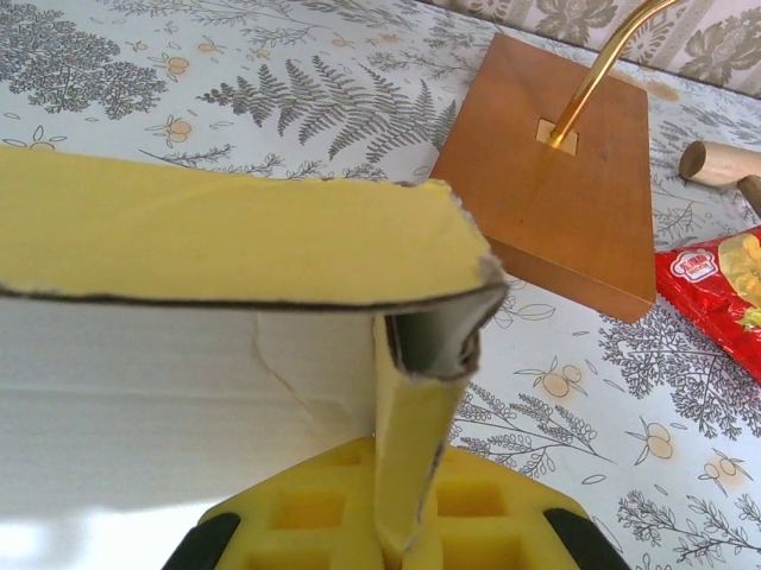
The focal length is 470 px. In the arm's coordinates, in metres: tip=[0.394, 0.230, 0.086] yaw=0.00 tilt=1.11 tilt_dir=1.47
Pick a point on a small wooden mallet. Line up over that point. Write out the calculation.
Small wooden mallet: at (715, 165)
Going straight down, the gripper lands at: (345, 528)
Gap right in the picture ≈ 0.226 m
Gap up in the picture ≈ 0.210 m
Picture right, in the arm's axes = (cos(yaw), sin(yaw)) = (cos(0.00), sin(0.00)) = (1.000, 0.000)
Picture up, in the arm's axes = (-sin(yaw), cos(yaw)) = (0.000, 1.000)
Move = gap right × picture right + gap up × picture up = 0.226 × (1.000, 0.000) + 0.210 × (0.000, 1.000) = (0.226, 0.210) m
Target = tip + move = (0.394, 0.230) + (0.226, 0.210) = (0.620, 0.440) m
Length of the move = √(0.226² + 0.210²) = 0.309 m
Lined up before the move (within 0.02 m)? 0.309 ≥ 0.02, so no
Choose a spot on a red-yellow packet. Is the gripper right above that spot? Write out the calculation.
Red-yellow packet: at (709, 279)
Going straight down, the gripper lands at: (345, 528)
Gap right in the picture ≈ 0.173 m
Gap up in the picture ≈ 0.111 m
Picture right, in the arm's axes = (cos(yaw), sin(yaw)) = (cos(0.00), sin(0.00)) = (1.000, 0.000)
Picture up, in the arm's axes = (-sin(yaw), cos(yaw)) = (0.000, 1.000)
Move = gap right × picture right + gap up × picture up = 0.173 × (1.000, 0.000) + 0.111 × (0.000, 1.000) = (0.173, 0.111) m
Target = tip + move = (0.394, 0.230) + (0.173, 0.111) = (0.567, 0.341) m
Length of the move = √(0.173² + 0.111²) = 0.206 m
Lined up (within 0.02 m)? 0.206 ≥ 0.02, so no
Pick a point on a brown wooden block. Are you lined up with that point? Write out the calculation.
Brown wooden block: at (564, 216)
Going straight down, the gripper lands at: (345, 528)
Gap right in the picture ≈ 0.103 m
Gap up in the picture ≈ 0.141 m
Picture right, in the arm's axes = (cos(yaw), sin(yaw)) = (cos(0.00), sin(0.00)) = (1.000, 0.000)
Picture up, in the arm's axes = (-sin(yaw), cos(yaw)) = (0.000, 1.000)
Move = gap right × picture right + gap up × picture up = 0.103 × (1.000, 0.000) + 0.141 × (0.000, 1.000) = (0.103, 0.141) m
Target = tip + move = (0.394, 0.230) + (0.103, 0.141) = (0.497, 0.371) m
Length of the move = √(0.103² + 0.141²) = 0.175 m
Lined up (within 0.02 m)? 0.175 ≥ 0.02, so no
